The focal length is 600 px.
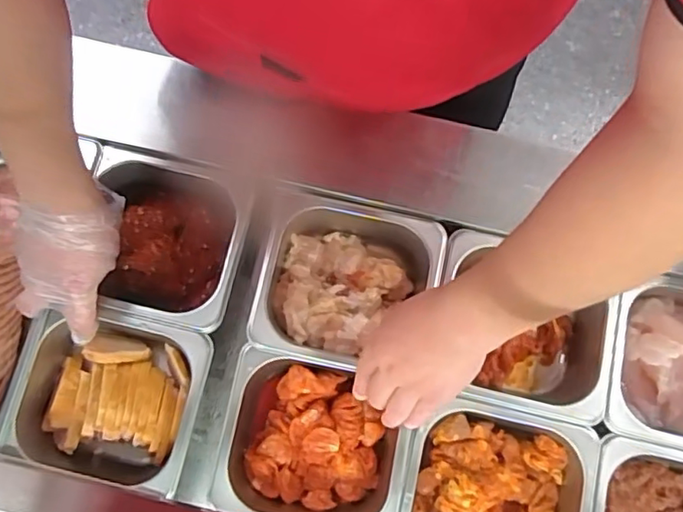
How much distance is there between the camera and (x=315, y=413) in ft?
1.93

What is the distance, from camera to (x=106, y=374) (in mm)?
590

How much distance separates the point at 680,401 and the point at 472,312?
317 millimetres

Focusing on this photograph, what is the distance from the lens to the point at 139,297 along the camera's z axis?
1.999 ft

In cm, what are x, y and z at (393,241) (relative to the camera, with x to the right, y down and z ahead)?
(5.6, -1.5, 64.1)

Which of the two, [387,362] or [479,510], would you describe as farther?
[479,510]

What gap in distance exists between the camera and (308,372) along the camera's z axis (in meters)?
0.59

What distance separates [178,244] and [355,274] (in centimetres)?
18.8

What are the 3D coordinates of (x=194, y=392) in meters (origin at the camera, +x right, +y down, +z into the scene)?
(-0.141, 0.131, 0.565)

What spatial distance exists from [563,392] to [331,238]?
0.29m

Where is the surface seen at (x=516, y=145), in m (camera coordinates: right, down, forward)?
(0.182, -0.116, 0.630)

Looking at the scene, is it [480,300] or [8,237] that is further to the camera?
[8,237]

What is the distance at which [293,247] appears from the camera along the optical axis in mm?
627

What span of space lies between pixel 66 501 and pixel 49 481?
0.122ft

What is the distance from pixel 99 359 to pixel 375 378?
0.28 metres

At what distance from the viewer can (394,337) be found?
19.95 inches

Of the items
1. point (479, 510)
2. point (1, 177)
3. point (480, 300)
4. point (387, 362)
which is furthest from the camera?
point (1, 177)

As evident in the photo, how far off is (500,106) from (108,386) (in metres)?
0.58

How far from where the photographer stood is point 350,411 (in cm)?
59.5

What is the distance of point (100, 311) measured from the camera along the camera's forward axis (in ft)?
1.86

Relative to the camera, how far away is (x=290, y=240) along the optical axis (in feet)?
2.05

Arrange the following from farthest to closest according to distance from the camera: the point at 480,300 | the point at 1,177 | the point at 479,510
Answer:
1. the point at 1,177
2. the point at 479,510
3. the point at 480,300

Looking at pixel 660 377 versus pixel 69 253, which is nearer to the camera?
pixel 69 253
